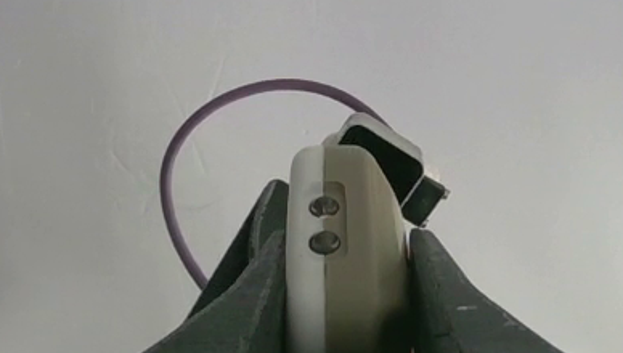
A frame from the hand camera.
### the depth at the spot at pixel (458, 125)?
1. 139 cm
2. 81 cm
2

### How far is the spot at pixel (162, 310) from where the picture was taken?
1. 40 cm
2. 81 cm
2

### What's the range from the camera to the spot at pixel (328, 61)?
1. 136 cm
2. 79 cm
2

